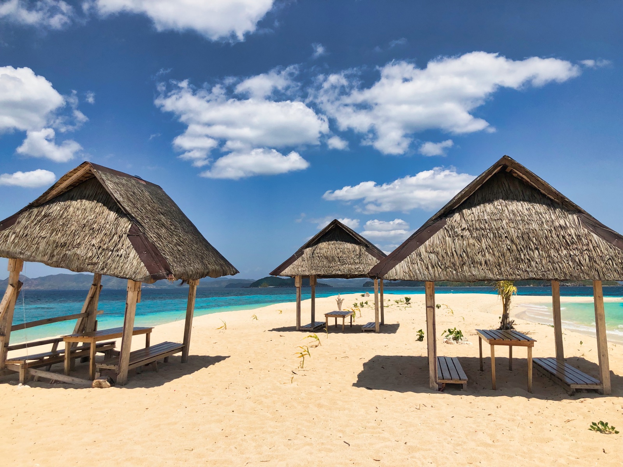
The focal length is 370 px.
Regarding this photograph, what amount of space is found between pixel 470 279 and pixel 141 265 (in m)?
5.80

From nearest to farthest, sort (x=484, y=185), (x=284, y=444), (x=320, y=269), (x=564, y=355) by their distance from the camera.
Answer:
1. (x=284, y=444)
2. (x=484, y=185)
3. (x=564, y=355)
4. (x=320, y=269)

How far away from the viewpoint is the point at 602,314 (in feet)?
21.3

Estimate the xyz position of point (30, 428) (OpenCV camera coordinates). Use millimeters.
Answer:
(-3953, 2748, 5227)

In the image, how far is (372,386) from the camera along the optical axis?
23.4 ft

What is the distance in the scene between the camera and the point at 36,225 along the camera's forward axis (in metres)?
7.77

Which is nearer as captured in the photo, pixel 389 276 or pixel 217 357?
pixel 389 276

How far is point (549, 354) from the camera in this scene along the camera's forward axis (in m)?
9.70

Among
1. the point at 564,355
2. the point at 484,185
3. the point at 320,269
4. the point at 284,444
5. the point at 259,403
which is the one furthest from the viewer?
the point at 320,269

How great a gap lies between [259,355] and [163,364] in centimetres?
235

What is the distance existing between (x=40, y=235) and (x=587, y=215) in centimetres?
1073

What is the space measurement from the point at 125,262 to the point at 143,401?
2.45 m

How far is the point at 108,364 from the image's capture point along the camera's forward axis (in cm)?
741

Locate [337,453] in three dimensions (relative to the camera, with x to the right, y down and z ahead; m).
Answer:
(0.31, 2.61, 4.40)

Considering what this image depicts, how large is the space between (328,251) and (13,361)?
30.4 ft

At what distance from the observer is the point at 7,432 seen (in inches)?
201

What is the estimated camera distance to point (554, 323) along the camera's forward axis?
26.0 feet

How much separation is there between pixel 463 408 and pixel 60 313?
4043 cm

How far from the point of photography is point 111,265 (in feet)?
22.5

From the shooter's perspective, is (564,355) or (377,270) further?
(564,355)

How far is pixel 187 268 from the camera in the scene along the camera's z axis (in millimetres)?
7605

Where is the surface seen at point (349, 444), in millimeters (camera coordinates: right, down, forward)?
(481, 2645, 4660)

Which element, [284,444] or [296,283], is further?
[296,283]
